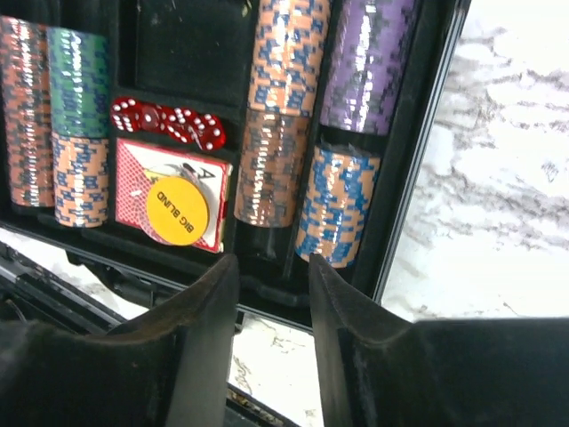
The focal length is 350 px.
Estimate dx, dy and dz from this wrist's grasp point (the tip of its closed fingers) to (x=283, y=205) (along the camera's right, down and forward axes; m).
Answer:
(0.003, -0.026, 0.064)

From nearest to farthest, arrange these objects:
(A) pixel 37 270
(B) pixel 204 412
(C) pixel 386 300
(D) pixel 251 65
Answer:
(B) pixel 204 412, (D) pixel 251 65, (C) pixel 386 300, (A) pixel 37 270

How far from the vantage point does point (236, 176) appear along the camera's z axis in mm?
235

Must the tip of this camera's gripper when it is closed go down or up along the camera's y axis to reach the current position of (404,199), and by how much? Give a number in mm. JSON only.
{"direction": "up", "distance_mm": 28}

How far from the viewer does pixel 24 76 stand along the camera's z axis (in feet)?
0.794

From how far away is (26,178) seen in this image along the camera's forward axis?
10.44 inches

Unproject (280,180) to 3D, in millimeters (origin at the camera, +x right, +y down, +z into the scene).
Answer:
(-4, -21, 207)

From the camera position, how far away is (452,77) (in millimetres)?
203

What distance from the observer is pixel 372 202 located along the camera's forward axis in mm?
201

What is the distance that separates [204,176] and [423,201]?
14.7 centimetres

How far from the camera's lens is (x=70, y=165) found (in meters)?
0.247

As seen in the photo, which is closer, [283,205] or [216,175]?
[283,205]

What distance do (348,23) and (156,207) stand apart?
0.541 ft

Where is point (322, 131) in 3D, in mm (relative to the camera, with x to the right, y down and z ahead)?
(21, -51, 208)

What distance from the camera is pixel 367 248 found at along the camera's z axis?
0.682 ft

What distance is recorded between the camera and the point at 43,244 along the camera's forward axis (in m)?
0.345

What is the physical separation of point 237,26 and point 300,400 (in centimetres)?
29.9

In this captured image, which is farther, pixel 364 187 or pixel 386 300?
pixel 386 300

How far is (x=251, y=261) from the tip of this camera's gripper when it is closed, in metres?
0.109

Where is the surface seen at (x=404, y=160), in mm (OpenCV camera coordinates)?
(63, -29, 185)

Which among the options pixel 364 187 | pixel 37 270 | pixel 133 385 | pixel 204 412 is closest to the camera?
pixel 133 385

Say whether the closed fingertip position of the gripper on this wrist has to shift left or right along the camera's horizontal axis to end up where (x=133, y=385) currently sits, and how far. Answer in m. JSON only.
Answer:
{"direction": "left", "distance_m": 0.018}

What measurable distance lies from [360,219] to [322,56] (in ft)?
0.308

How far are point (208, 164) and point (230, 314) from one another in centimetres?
13.3

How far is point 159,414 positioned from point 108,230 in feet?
0.767

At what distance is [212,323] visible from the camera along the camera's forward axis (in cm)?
9.8

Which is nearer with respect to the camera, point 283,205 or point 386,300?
point 283,205
